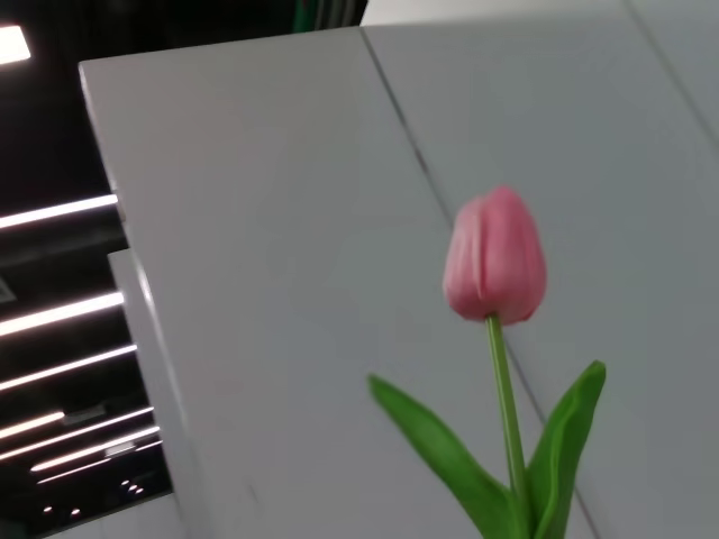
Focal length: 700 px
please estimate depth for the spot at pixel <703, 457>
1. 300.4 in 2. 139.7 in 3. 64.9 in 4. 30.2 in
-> 4.
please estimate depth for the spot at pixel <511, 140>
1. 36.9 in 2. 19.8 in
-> 1.
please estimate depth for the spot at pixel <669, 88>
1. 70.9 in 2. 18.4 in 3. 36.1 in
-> 3.
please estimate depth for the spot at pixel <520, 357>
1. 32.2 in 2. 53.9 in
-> 1.
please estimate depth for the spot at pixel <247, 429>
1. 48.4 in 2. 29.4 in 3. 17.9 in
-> 2.
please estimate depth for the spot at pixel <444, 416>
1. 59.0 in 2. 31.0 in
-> 2.
